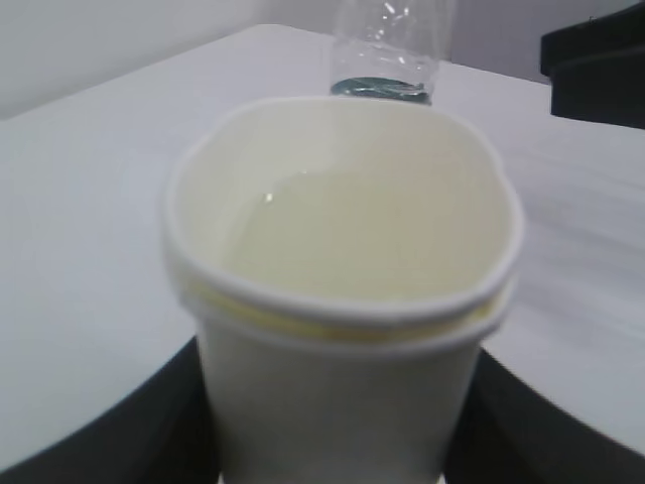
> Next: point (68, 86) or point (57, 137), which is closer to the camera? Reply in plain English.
The nearer one is point (57, 137).
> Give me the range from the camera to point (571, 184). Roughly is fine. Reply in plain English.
About 0.36 meters.
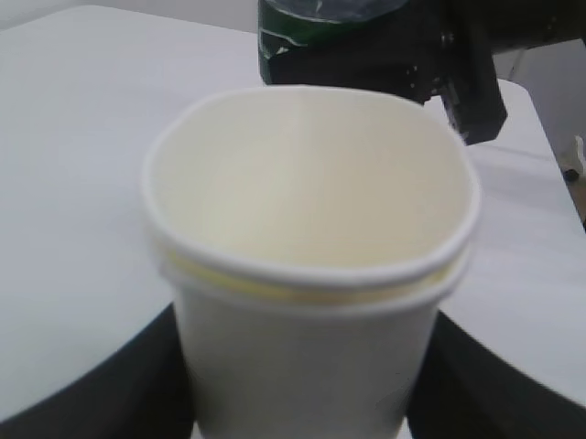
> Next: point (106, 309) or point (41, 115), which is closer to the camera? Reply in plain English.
The nearer one is point (106, 309).
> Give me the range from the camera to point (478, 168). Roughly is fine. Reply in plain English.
About 0.36 meters.
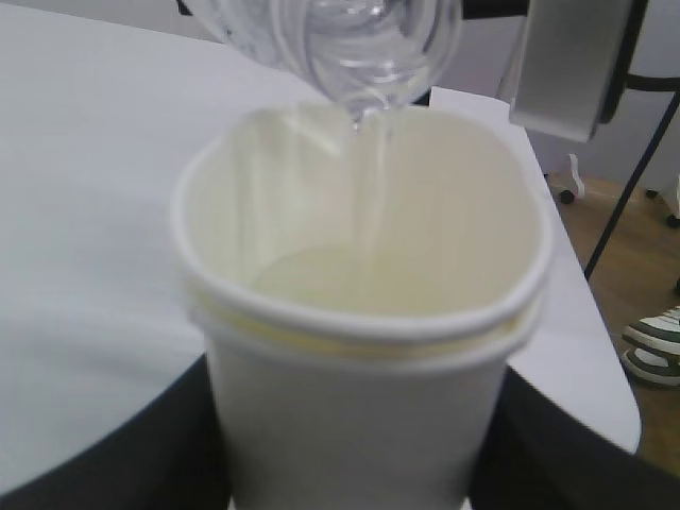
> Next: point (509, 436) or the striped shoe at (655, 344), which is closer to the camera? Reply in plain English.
The nearer one is point (509, 436).
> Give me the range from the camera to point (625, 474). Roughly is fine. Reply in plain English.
About 0.06 meters.
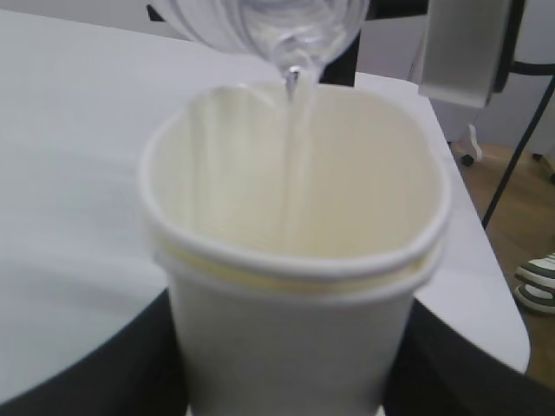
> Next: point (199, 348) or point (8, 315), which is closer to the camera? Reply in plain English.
The nearer one is point (199, 348).
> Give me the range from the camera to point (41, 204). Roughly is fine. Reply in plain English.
About 0.26 meters.
